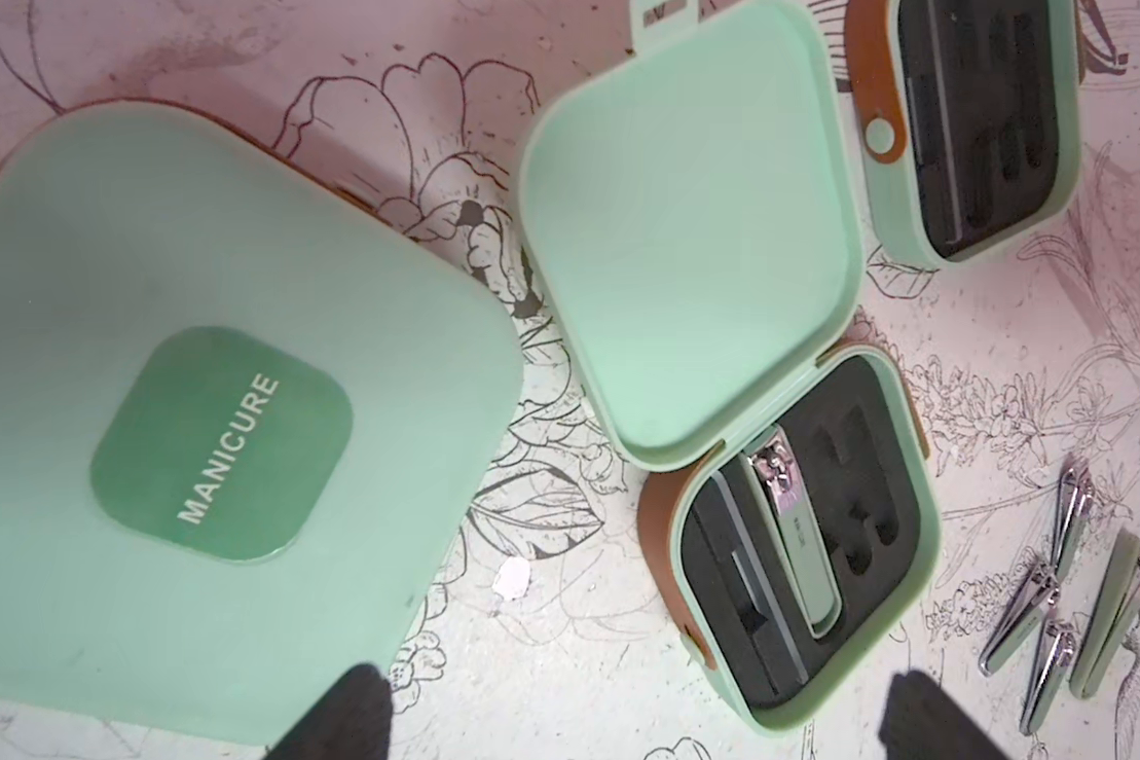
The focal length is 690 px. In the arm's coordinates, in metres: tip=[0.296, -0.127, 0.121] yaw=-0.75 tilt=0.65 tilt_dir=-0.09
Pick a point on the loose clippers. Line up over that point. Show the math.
Loose clippers: pixel (1073, 502)
Spot straight below the gripper: (469, 519)
Gap right in the picture: about 0.308 m
Gap up in the picture: about -0.058 m, ignoring height (the point only appears above the landing spot because of the viewpoint)
Picture right, in the arm's axes = (cos(yaw), sin(yaw)) = (cos(-0.75), sin(-0.75)) = (0.732, -0.682)
Picture up, in the arm's axes = (-sin(yaw), cos(yaw)) = (0.682, 0.732)
Move = gap right * picture right + gap up * picture up = 0.308 * (0.732, -0.682) + (-0.058) * (0.682, 0.732) = (0.186, -0.253) m
New position = tip + move = (0.296, -0.127) + (0.186, -0.253) = (0.482, -0.380) m
Distance to move = sqrt(0.186^2 + (-0.253)^2) = 0.314 m
Lined up to begin with (within 0.02 m)? 0.314 >= 0.02, so no
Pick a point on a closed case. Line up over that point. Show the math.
Closed case: pixel (148, 438)
Spot straight below the gripper: (469, 519)
Gap right in the picture: about -0.061 m
Gap up in the picture: about 0.026 m
Picture right, in the arm's axes = (cos(yaw), sin(yaw)) = (cos(-0.75), sin(-0.75)) = (0.732, -0.682)
Picture up, in the arm's axes = (-sin(yaw), cos(yaw)) = (0.682, 0.732)
Move = gap right * picture right + gap up * picture up = -0.061 * (0.732, -0.682) + 0.026 * (0.682, 0.732) = (-0.027, 0.061) m
New position = tip + move = (0.296, -0.127) + (-0.027, 0.061) = (0.269, -0.066) m
Distance to move = sqrt((-0.027)^2 + 0.061^2) = 0.067 m
Lined up to begin with (within 0.02 m)? 0.067 >= 0.02, so no
